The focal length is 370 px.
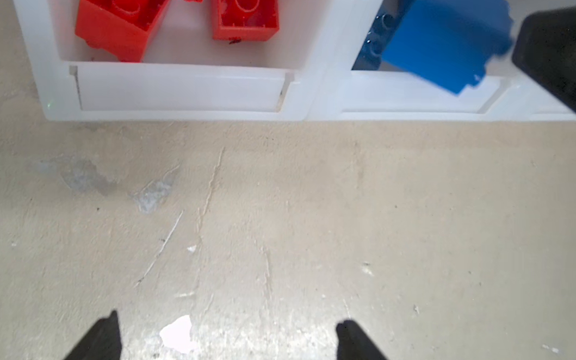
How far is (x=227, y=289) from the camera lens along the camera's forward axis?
203mm

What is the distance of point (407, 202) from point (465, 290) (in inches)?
2.63

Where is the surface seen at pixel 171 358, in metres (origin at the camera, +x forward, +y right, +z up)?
(0.193, -0.062, -0.085)

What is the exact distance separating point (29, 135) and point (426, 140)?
0.228m

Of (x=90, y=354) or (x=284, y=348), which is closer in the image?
(x=90, y=354)

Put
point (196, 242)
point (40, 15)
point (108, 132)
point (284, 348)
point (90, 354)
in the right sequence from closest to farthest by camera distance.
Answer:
1. point (90, 354)
2. point (40, 15)
3. point (108, 132)
4. point (196, 242)
5. point (284, 348)

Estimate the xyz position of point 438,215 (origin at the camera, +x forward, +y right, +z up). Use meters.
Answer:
(0.252, 0.092, -0.019)

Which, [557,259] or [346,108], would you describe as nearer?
[346,108]

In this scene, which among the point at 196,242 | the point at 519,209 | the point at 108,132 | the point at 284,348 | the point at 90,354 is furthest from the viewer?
the point at 519,209

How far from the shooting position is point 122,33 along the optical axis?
0.145 metres

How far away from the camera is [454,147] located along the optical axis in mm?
254

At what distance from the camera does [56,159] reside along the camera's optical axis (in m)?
0.166

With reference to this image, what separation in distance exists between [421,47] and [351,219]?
0.099m

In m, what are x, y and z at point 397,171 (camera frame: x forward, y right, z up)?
(0.239, 0.065, 0.007)

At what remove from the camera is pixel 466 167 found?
259 millimetres

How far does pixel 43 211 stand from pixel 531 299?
0.306 meters

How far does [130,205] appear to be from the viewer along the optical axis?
0.594 feet

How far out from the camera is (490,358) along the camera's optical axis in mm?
270

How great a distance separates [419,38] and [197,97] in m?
0.104

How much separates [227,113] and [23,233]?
11.3 cm

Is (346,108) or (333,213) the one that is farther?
(333,213)

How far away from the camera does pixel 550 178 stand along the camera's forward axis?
0.934 feet

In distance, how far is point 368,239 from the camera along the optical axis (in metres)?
0.234
